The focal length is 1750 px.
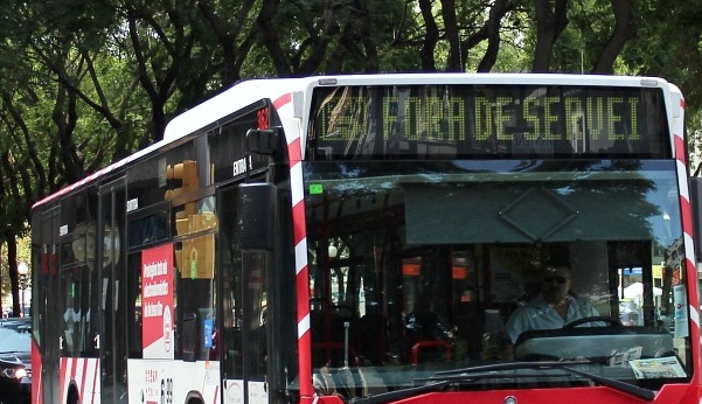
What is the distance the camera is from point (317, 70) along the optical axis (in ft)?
97.9

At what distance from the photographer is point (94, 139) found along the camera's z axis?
55.9 m

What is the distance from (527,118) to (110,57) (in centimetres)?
3376

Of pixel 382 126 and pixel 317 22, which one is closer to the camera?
pixel 382 126

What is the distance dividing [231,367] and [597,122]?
8.86 feet

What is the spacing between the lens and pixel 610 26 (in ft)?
92.9

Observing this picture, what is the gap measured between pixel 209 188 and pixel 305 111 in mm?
1769

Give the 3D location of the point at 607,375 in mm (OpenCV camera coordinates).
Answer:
(1469, 992, 9978)

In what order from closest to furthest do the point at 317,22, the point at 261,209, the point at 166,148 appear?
1. the point at 261,209
2. the point at 166,148
3. the point at 317,22

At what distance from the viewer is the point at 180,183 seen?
12.3 metres

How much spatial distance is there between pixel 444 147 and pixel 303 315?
1.29m

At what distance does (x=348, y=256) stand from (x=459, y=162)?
0.86 meters

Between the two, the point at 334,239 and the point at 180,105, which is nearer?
the point at 334,239

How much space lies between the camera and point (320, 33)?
97.7 feet

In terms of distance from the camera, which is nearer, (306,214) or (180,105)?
(306,214)

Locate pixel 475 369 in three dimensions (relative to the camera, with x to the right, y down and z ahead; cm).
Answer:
(69, 93, 972)

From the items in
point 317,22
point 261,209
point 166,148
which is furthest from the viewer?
point 317,22

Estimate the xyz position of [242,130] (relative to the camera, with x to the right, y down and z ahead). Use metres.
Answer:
(-0.66, -0.44, 10.69)

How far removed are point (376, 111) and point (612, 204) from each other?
4.83 ft

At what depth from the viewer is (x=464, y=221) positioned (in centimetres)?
981

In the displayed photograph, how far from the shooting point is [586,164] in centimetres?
1018

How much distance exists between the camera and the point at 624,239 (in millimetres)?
10061

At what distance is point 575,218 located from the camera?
999cm
